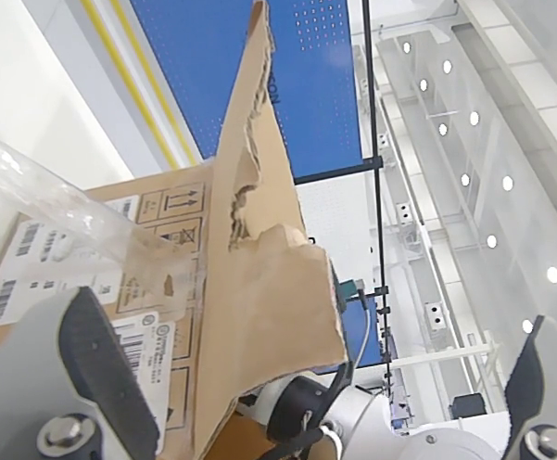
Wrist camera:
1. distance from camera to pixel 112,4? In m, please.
2.104
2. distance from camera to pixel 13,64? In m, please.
0.413
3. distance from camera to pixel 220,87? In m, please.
2.403
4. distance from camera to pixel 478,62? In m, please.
7.627
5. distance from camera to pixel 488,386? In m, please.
6.368
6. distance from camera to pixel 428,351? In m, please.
6.494
